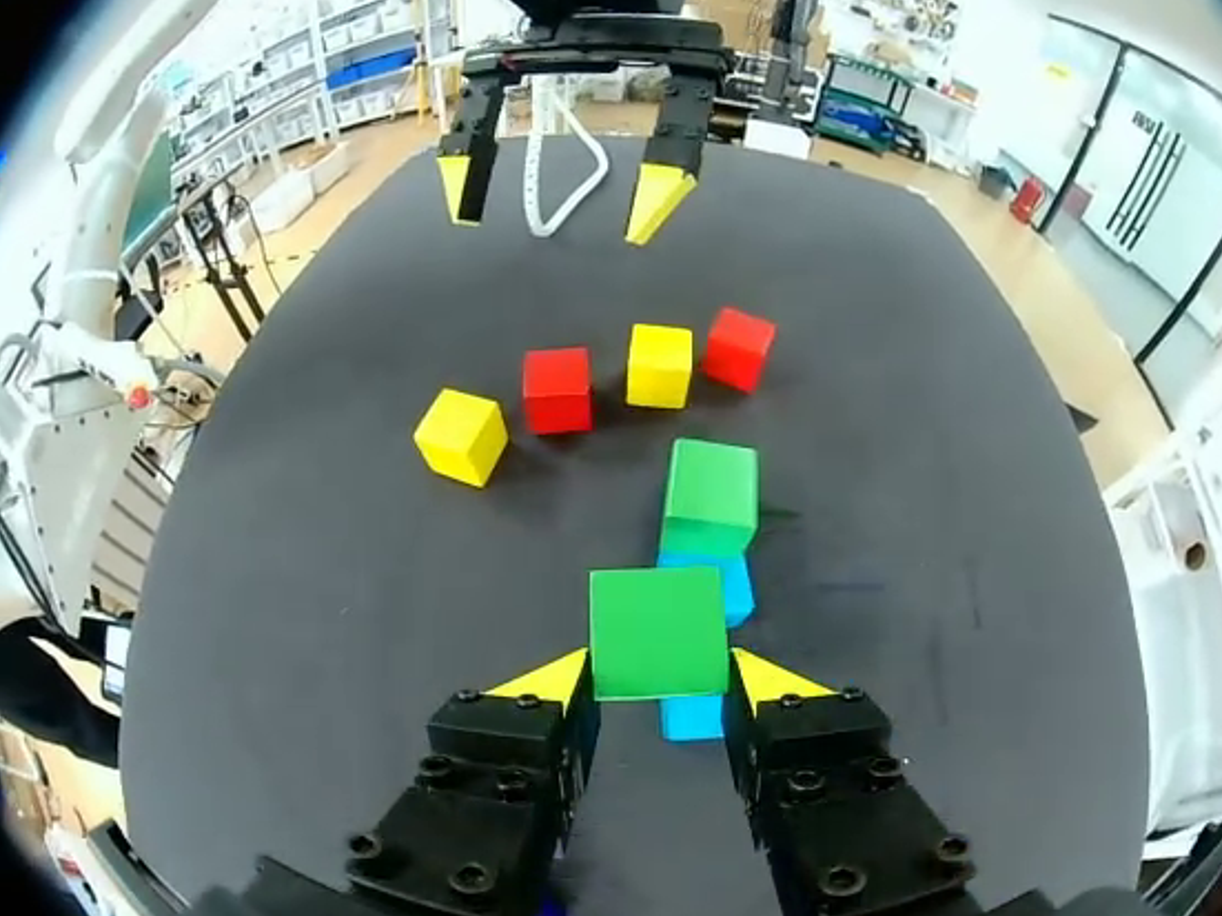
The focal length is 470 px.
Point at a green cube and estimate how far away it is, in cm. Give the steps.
Location: (655, 617)
Endpoints: (591, 634), (726, 634)
Size in pixels = 726 - 591 = 135 px
Actual size: about 2.9 cm
Distance = focal length * actual size / size in pixels = 470 * 2.9 / 135 = 10.1 cm
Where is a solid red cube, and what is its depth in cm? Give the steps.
Location: (557, 373)
Endpoints: (557, 349), (557, 431)
Size in pixels = 431 - 349 = 82 px
Actual size: about 4.0 cm
Distance = focal length * actual size / size in pixels = 470 * 4.0 / 82 = 22.9 cm
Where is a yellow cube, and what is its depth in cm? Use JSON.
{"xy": [464, 435], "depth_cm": 18.5}
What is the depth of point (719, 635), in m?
0.096
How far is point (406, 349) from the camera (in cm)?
24.5
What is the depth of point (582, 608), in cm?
18.5
